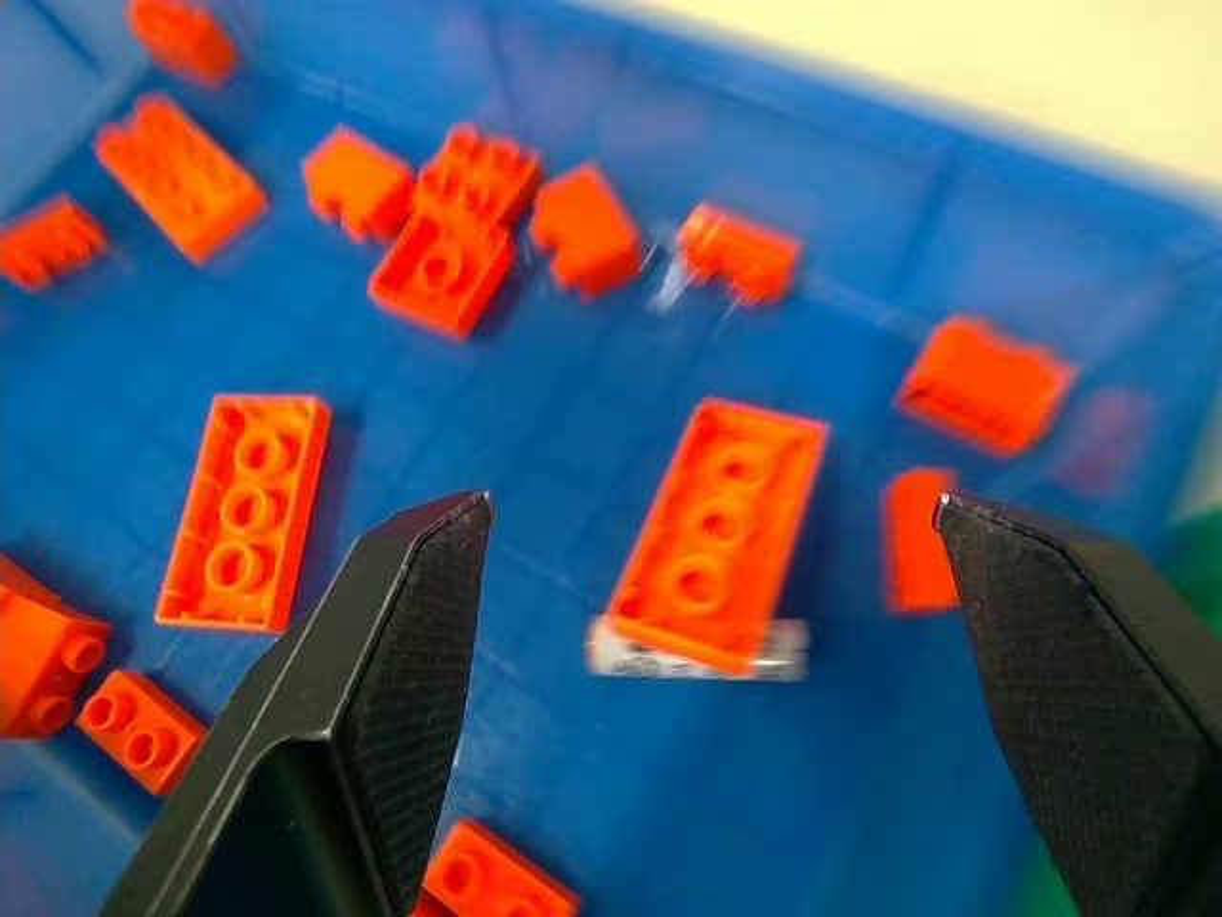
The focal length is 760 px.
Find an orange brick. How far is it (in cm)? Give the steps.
Position in the image: (231, 577)
Edges: (219, 628), (269, 396)
Size in the image = sqrt((269 - 219)^2 + (628 - 396)^2) = 237 px
True size ≈ 6.3 cm
Distance from the camera = focal length * true size / size in the image = 760 * 6.3 / 237 = 20.2 cm
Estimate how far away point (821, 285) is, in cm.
20.1
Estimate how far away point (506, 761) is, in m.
0.174
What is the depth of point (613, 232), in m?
0.207
